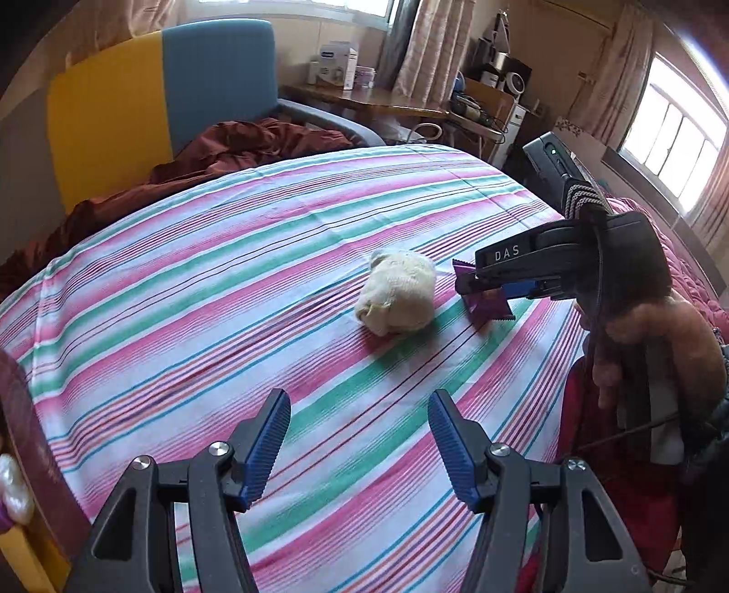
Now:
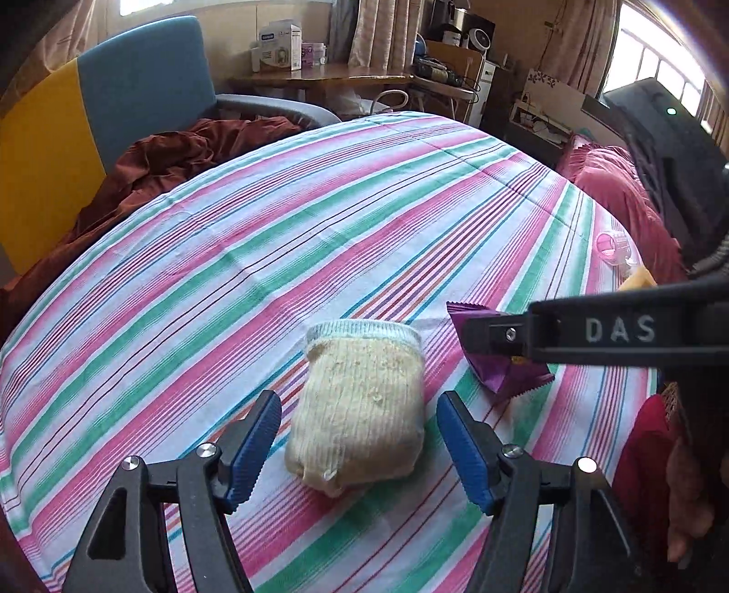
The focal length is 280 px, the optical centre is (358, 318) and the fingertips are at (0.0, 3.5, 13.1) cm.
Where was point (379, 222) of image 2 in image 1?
[413, 216]
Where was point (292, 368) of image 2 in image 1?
[356, 277]
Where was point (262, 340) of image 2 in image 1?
[338, 261]
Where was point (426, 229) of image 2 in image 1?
[442, 226]
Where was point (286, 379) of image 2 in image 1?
[351, 282]
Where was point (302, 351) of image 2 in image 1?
[363, 271]
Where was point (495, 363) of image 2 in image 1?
[474, 298]
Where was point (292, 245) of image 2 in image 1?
[357, 218]
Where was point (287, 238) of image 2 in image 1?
[353, 213]
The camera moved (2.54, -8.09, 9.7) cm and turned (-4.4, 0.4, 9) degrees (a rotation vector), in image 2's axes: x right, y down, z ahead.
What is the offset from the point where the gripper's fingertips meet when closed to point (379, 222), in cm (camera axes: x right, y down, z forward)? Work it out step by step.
In image 1: (413, 216)
Lens distortion: too large to triangulate
Depth ≈ 22.2 cm
Right of the camera ≈ 1.7 cm
Down from the camera ≈ -7.9 cm
Offset = (right, down, depth) - fingertips = (1.7, -7.9, 22.2) - (0.0, 3.5, 13.1) = (1.7, -11.4, 9.1) cm
Between the fingers? no
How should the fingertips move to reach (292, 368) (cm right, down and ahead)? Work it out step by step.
In image 1: (356, 277)
Lens distortion: small
Without the rotation = (356, 277) rotated by (4.4, -0.4, -9) degrees = (346, 256)
Shift in y = 256 - 368 = -112 px
Pixels from centre = 256 - 318 = -62 px
Depth = (focal length · move down - pixels from centre · move ahead) / shift = (280 · (-8.09) - (-62) · 9.7) / (-112) = (-2265.2 - (-601.4)) / (-112) = -1663.8 / (-112) = 14.9 cm
Right of the camera = (x - centre x) · depth / focal length = (292 - 358) · 14.9 / 280 = -3.5 cm
Down from the camera = (y - centre y) · depth / focal length = (368 - 318) · 14.9 / 280 = 2.7 cm
Offset = (right, down, depth) - fingertips = (-3.5, 2.7, 14.9) - (0.0, 3.5, 13.1) = (-3.5, -0.8, 1.8) cm
Between the fingers? no
